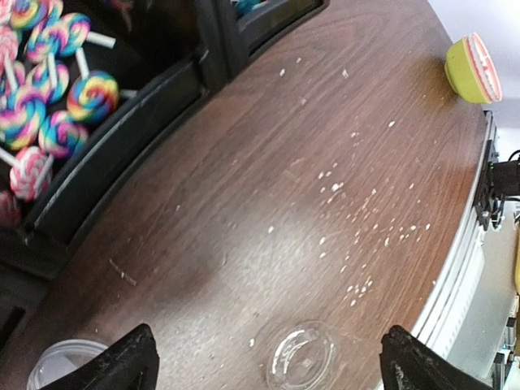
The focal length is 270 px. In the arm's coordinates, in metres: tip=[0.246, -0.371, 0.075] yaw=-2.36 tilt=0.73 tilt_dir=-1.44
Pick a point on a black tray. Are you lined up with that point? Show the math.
Black tray: pixel (248, 36)
Where the gripper would land, going straight down: (218, 308)
Gap right in the image ≈ -0.007 m (as if seen from straight overhead; perspective puts the point's pixel right of the landing spot)
Gap up in the image ≈ 0.138 m
Image right, in the arm's axes = (cos(yaw), sin(yaw)) = (cos(-2.36), sin(-2.36)) = (-0.710, -0.704)
Image up, in the arm's axes = (-sin(yaw), cos(yaw)) = (0.704, -0.710)
Move = gap right × image right + gap up × image up = -0.007 × (-0.710, -0.704) + 0.138 × (0.704, -0.710) = (0.102, -0.093) m
Goal = tip + move = (0.246, -0.371) + (0.102, -0.093) = (0.348, -0.464) m
Distance to move = √(0.102² + (-0.093)²) = 0.138 m
Lined up (within 0.02 m)? 0.138 ≥ 0.02, so no
